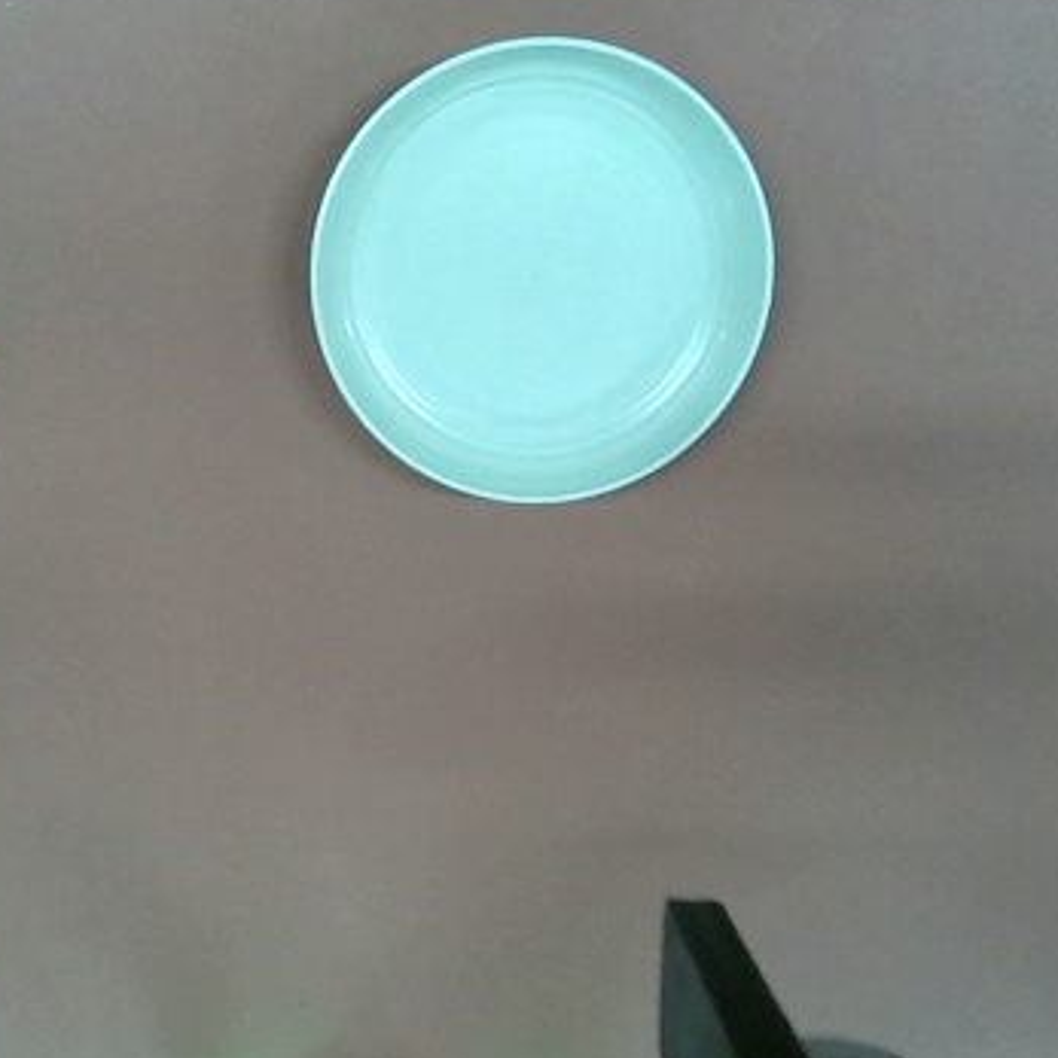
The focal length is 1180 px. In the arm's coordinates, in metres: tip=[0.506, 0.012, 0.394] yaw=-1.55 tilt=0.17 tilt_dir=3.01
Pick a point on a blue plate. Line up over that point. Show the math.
Blue plate: pixel (541, 230)
Spot straight below the gripper: (392, 390)
Offset right in the image ≈ 0.066 m
Offset up in the image ≈ 0.071 m
Image right, in the arm's axes = (cos(yaw), sin(yaw)) = (cos(-1.55), sin(-1.55)) = (0.021, -1.000)
Image up, in the arm's axes = (-sin(yaw), cos(yaw)) = (1.000, 0.021)
Move = offset right × image right + offset up × image up = 0.066 × (0.021, -1.000) + 0.071 × (1.000, 0.021) = (0.072, -0.065) m
Target = tip + move = (0.506, 0.012) + (0.072, -0.065) = (0.578, -0.053) m
Length of the move = √(0.072² + (-0.065)²) = 0.097 m
Lined up already (within 0.02 m)? 0.097 ≥ 0.02, so no
